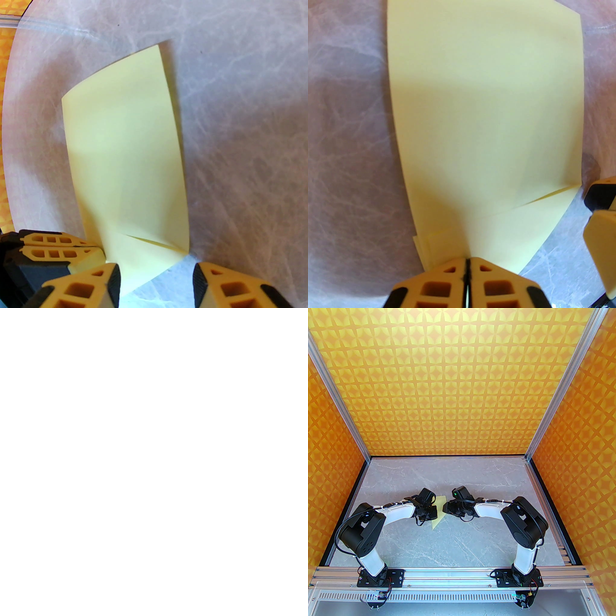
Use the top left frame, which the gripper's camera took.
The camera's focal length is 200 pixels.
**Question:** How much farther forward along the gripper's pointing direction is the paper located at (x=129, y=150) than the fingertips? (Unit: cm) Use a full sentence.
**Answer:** Along the gripper's pointing direction, the paper located at (x=129, y=150) lies ahead of the fingertips by 4.5cm.

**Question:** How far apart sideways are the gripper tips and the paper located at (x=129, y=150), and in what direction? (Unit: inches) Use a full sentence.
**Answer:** Seen from the wrist camera, the paper located at (x=129, y=150) is offset from the fingertips by 0.6in to the left.

